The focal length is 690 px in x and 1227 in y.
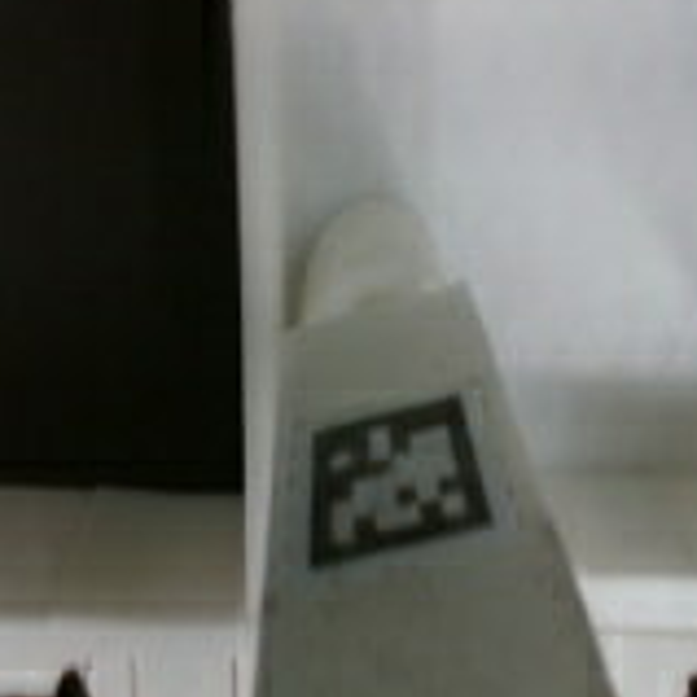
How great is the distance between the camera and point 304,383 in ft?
0.346

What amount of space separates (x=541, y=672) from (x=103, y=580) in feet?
0.345

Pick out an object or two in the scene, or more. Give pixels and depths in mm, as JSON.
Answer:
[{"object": "tag", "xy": [396, 480], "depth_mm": 86}]

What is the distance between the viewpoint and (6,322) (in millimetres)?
152

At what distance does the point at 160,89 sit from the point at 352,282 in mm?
48

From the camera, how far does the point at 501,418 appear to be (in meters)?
0.092

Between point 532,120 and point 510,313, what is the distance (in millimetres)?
24

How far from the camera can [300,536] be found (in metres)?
0.082

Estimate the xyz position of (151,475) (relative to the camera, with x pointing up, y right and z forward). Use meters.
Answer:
(-0.017, -0.046, 0.161)

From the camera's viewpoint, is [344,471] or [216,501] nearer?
[344,471]

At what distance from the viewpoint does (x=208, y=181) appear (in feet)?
0.483

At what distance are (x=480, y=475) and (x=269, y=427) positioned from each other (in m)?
0.054

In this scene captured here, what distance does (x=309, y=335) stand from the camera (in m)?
0.115

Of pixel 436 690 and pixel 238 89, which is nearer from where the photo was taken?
pixel 436 690

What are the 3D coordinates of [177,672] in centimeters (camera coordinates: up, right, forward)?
(-3.6, -3.4, 13.7)

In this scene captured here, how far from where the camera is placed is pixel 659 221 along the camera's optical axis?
15.2 centimetres

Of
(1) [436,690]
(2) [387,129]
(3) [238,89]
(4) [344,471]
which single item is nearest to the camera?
(1) [436,690]

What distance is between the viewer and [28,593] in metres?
0.139
